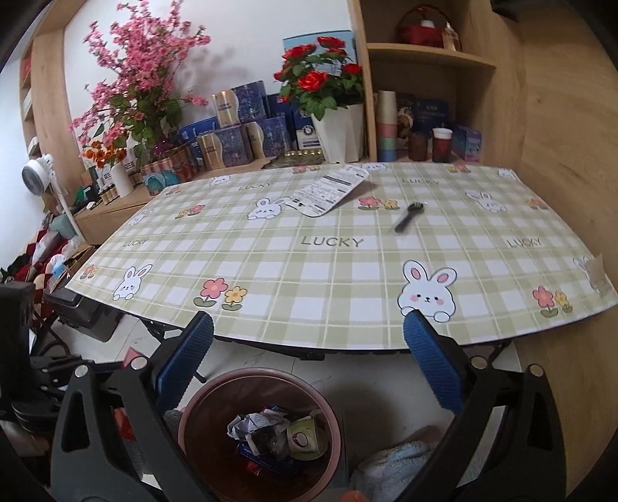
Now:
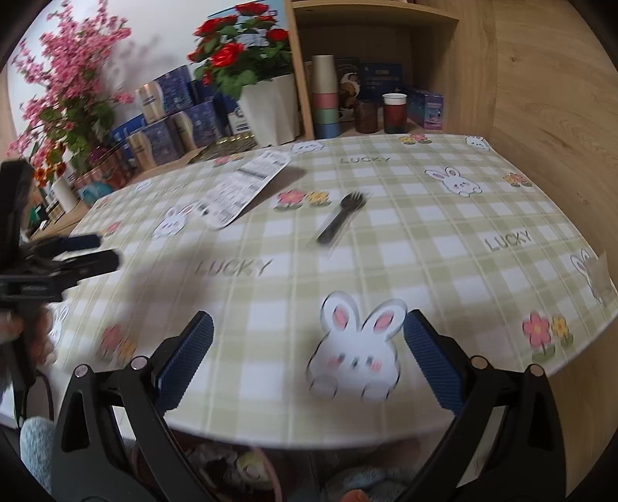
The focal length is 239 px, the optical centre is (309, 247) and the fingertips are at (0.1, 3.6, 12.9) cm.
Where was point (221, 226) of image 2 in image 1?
[317, 215]
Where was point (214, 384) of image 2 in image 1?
[328, 313]
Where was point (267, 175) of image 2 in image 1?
[352, 183]
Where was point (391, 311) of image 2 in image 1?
[447, 272]
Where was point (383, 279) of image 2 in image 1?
[440, 255]
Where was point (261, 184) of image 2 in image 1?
[347, 189]
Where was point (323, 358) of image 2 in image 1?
[407, 295]
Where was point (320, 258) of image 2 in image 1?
[397, 240]
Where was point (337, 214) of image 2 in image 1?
[406, 215]
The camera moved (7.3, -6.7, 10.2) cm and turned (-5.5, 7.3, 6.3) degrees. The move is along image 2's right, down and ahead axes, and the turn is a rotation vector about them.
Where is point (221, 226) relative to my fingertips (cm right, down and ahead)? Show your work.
In image 1: (317, 215)
Lens distortion: too large to triangulate
Depth by eye ≈ 31.2 cm
Right of the camera ≈ -12.1 cm
Down from the camera ≈ -2.9 cm
From the fingertips = (right, down, depth) - fingertips = (-12.1, -2.9, 31.2) - (0.1, 3.6, 12.9) = (-12.2, -6.5, 18.3) cm
Between the fingers? no
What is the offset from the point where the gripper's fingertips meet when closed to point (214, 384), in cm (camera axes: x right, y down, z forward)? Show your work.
In image 1: (328, 313)
Lens distortion: too large to triangulate
Depth by eye ≈ 16.2 cm
Right of the camera ≈ -7.9 cm
Down from the camera ≈ 11.3 cm
From the fingertips = (right, down, depth) - fingertips = (-7.9, 11.3, 16.2) - (0.1, 3.6, 12.9) = (-8.0, 7.7, 3.3) cm
Between the fingers? no
